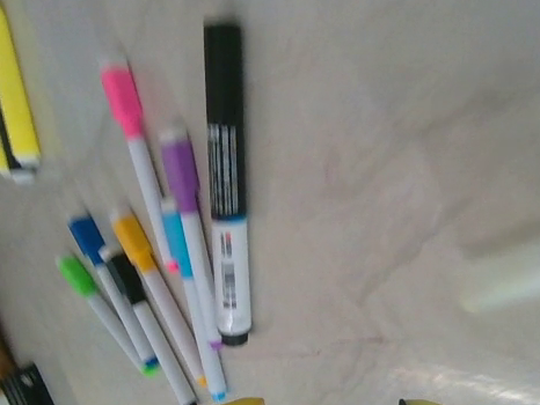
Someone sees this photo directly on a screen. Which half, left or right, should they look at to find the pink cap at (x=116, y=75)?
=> left
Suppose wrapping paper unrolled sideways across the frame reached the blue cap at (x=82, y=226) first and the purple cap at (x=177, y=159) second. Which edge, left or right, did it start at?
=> left
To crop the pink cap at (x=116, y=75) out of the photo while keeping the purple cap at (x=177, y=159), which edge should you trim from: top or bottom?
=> top
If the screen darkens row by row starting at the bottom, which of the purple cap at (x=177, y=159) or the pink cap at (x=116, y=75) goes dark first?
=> the purple cap
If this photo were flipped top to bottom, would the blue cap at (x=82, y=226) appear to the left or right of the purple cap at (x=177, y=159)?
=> left
